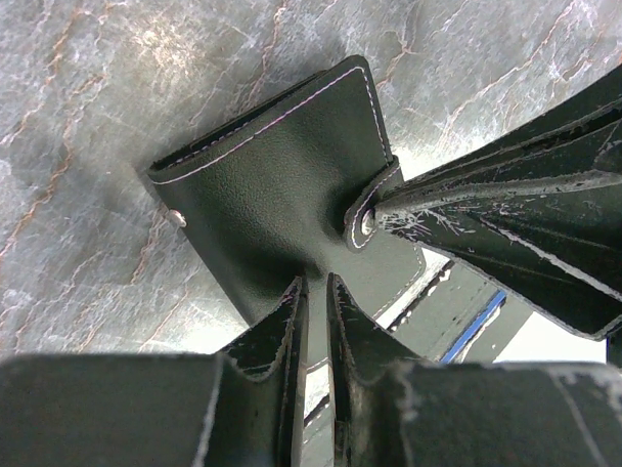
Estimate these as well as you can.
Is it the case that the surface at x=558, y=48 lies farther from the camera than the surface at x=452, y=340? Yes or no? No.
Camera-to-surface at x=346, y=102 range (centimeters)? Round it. 13 centimeters.
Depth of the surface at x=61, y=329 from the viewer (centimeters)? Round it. 13 centimeters.
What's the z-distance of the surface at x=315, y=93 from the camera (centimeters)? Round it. 13 centimeters.
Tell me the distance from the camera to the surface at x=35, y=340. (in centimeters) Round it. 12 centimeters.
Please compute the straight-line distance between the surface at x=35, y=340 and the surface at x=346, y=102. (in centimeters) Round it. 12 centimeters.
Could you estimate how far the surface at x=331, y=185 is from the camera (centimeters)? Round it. 14 centimeters.
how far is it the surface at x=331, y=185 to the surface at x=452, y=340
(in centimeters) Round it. 16 centimeters.
